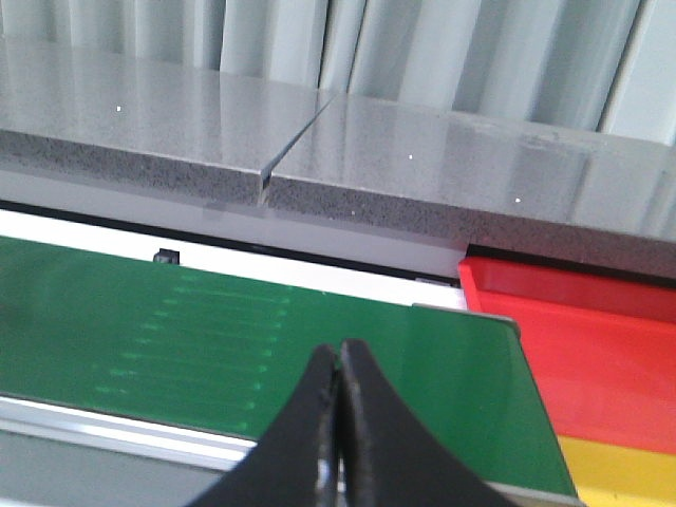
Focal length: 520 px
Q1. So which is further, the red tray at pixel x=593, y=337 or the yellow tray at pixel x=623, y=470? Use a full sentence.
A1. Of the pair the red tray at pixel x=593, y=337 and the yellow tray at pixel x=623, y=470, the one farther out is the red tray.

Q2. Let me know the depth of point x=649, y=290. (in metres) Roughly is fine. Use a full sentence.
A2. Along the camera's viewing axis, point x=649, y=290 is 0.52 metres out.

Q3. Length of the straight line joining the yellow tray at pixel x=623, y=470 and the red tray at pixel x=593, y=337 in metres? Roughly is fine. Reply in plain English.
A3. Straight-line distance, the yellow tray at pixel x=623, y=470 to the red tray at pixel x=593, y=337: 0.19 metres.

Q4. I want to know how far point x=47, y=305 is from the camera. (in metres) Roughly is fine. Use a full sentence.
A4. The z-distance from the camera to point x=47, y=305 is 0.32 metres.

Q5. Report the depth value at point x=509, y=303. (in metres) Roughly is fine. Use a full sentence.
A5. The distance from the camera to point x=509, y=303 comes out to 0.53 metres.

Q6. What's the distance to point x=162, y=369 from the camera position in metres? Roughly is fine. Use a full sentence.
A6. Along the camera's viewing axis, point x=162, y=369 is 0.28 metres out.

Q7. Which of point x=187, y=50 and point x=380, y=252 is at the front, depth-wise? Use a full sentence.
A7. Of point x=187, y=50 and point x=380, y=252, the shallower in depth is point x=380, y=252.

